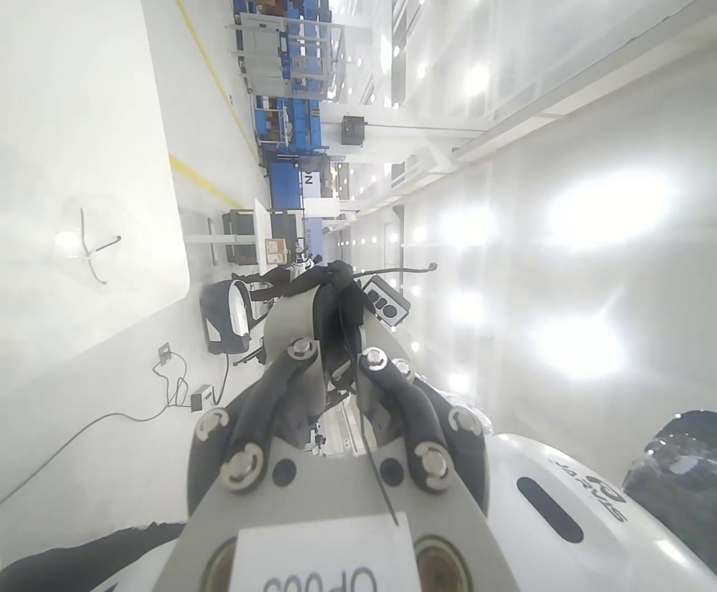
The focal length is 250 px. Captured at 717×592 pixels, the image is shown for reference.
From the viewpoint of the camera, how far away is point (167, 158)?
525mm

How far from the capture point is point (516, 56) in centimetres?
393.9

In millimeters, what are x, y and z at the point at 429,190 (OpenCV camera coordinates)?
(1885, -2314, 5562)

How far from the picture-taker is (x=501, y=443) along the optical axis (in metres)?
0.38

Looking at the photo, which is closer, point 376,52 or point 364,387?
point 364,387

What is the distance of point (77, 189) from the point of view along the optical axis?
1.012 feet

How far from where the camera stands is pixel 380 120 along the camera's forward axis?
5.11 m

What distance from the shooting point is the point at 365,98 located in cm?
552.5

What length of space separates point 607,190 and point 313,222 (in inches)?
210.43

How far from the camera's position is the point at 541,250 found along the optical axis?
384.5 centimetres

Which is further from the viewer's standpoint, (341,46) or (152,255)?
(341,46)

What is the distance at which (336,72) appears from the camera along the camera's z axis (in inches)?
193.70

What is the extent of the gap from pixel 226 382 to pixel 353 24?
6742 mm

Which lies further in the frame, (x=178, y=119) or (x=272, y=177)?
(x=272, y=177)

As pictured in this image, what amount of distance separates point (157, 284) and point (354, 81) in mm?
6661

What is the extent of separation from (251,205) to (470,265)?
4.24 m

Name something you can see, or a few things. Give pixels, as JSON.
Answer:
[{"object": "zip tie", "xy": [381, 476]}]

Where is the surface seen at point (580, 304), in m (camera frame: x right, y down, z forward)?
(3.260, 0.144, 3.461)
